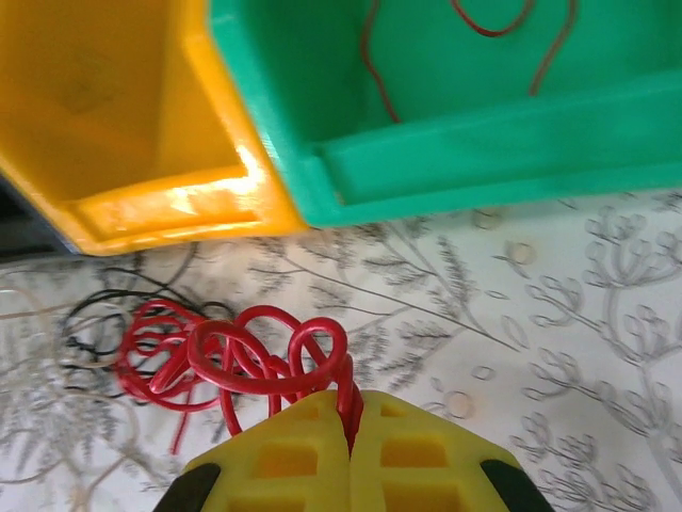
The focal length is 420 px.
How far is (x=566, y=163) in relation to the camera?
10.3 cm

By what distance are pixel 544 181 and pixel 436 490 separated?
0.267 feet

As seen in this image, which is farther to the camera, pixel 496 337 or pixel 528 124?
pixel 496 337

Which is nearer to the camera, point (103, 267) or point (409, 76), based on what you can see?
point (409, 76)

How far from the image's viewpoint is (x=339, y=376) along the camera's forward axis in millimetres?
90

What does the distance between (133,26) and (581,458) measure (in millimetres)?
268

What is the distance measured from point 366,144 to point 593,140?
0.184 feet

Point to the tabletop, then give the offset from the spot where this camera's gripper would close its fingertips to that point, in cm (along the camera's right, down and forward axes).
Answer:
[554, 321], offset (6.5, -1.5, 3.7)

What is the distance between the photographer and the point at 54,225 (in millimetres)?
181

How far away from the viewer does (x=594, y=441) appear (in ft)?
0.397

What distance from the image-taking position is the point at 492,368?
136 millimetres

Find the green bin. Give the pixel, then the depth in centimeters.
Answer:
(480, 140), 10.6 centimeters

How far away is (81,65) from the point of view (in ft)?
0.611

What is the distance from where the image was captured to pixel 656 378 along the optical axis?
11.7cm

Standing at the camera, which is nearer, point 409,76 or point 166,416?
point 409,76

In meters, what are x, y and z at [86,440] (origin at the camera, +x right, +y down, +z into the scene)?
(-0.138, 0.099, 0.221)

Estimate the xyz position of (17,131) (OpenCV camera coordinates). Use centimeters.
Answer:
(-12.9, -4.9, 16.2)

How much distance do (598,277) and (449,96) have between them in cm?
7.9

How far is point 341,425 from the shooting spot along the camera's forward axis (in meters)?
0.075

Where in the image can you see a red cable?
[246,357]
